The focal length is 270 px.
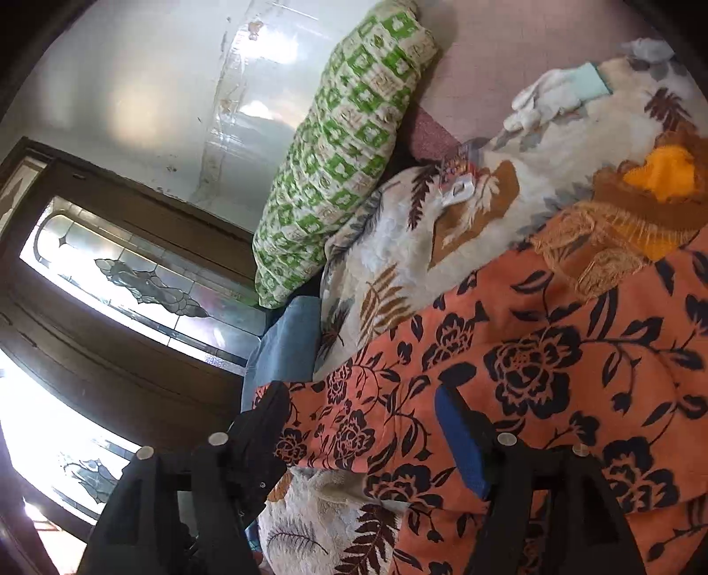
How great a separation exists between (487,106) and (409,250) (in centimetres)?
25.3

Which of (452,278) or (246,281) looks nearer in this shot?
(452,278)

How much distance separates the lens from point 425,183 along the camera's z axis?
381 millimetres

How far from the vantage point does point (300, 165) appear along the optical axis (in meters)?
0.434

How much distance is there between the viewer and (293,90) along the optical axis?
57.2 cm

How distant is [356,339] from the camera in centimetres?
37.8

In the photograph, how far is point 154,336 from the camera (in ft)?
2.674

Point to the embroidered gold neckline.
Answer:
[620,239]

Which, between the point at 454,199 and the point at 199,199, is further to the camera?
the point at 199,199

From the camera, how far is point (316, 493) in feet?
0.865

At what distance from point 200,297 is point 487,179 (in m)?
1.053

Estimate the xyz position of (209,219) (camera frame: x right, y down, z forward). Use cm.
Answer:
(-65.1, -40.5, 101.8)

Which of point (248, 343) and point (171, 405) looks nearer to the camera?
point (171, 405)

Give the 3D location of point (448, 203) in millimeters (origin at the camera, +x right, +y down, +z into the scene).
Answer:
(120, -143, 325)

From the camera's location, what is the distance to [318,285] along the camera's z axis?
584 millimetres

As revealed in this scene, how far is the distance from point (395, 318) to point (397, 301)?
0.081 feet

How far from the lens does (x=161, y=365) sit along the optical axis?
79.2 cm

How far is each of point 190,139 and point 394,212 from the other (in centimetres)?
95.0
